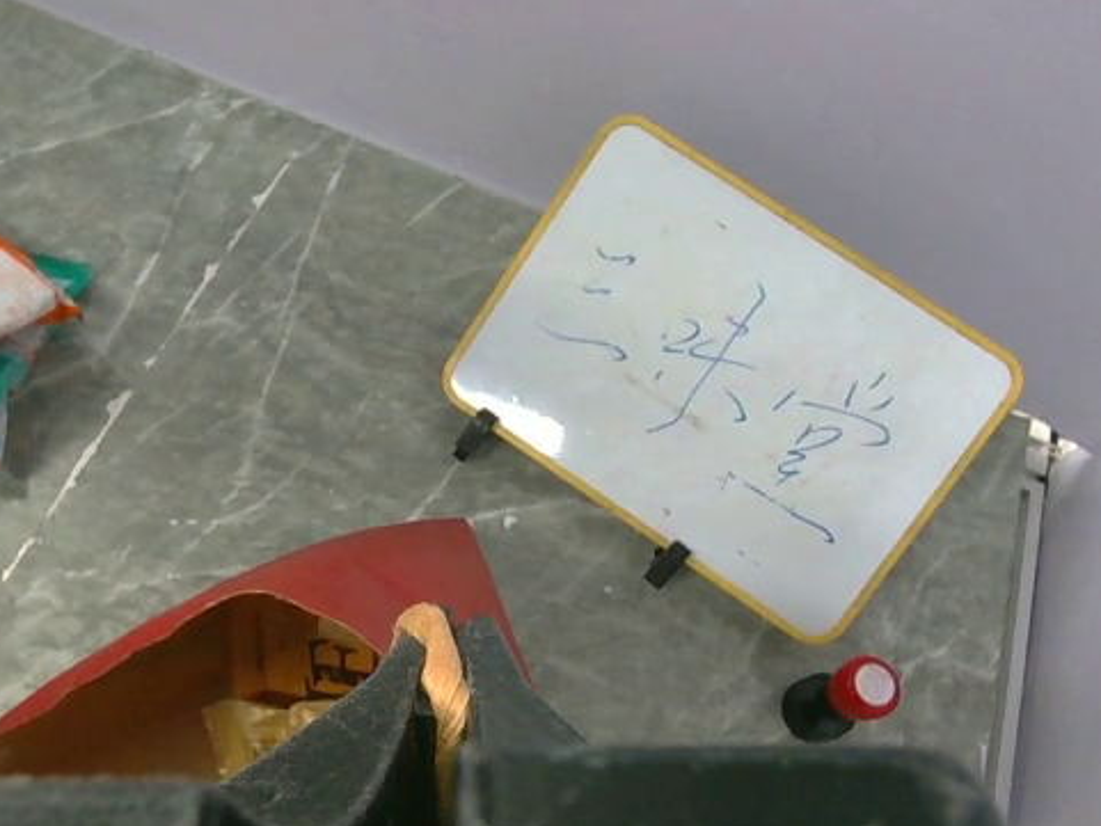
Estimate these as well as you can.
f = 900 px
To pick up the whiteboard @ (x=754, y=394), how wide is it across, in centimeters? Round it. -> Roughly 21 cm.
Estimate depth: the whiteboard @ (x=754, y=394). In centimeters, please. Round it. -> Depth: 55 cm.
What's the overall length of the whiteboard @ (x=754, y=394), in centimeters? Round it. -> My estimate is 30 cm.
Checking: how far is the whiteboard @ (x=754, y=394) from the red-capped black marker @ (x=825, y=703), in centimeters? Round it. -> Roughly 19 cm in a straight line.
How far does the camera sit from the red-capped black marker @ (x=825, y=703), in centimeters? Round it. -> Approximately 53 cm.
